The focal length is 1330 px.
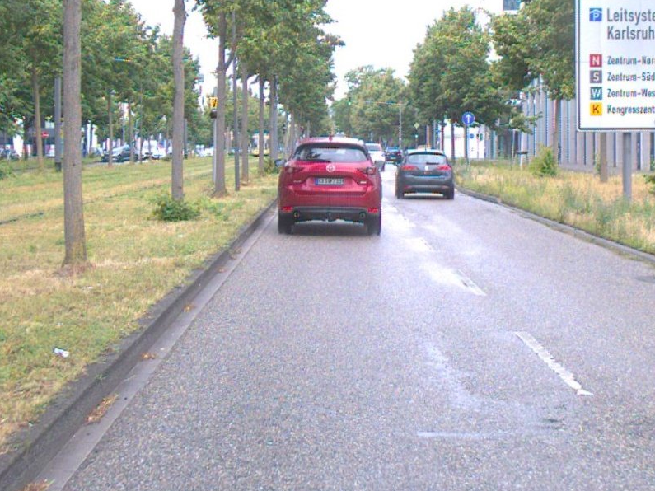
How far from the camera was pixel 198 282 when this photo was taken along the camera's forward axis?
13.6 m

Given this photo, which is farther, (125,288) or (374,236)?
(374,236)

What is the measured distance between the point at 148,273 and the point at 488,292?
371 cm

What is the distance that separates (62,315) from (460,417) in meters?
4.00

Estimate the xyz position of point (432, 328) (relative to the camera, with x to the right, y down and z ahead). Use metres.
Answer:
(0.91, 0.68, 11.58)

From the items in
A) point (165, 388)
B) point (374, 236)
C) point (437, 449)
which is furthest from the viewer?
point (374, 236)

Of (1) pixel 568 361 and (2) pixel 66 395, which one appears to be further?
(1) pixel 568 361

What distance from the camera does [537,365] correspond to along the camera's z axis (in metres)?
9.58

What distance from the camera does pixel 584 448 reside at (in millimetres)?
6879

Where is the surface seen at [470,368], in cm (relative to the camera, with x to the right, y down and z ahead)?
(100, 82, 936)

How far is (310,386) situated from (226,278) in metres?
6.90

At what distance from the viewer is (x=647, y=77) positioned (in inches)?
1169

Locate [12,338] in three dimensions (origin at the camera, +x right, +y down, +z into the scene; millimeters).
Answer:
(-2221, 620, 9514)

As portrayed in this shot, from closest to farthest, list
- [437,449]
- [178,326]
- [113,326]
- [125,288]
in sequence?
[437,449], [113,326], [178,326], [125,288]

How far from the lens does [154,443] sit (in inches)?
278

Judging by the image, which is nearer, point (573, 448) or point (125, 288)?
point (573, 448)

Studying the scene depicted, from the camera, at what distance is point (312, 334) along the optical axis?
1096 cm

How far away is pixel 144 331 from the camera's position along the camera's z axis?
10.0m

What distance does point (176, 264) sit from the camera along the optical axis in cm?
1485

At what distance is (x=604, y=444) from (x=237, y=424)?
6.68 feet

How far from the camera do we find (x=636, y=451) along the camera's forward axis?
6.88m

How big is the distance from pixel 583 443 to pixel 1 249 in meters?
13.0

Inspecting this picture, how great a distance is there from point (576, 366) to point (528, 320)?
231 cm
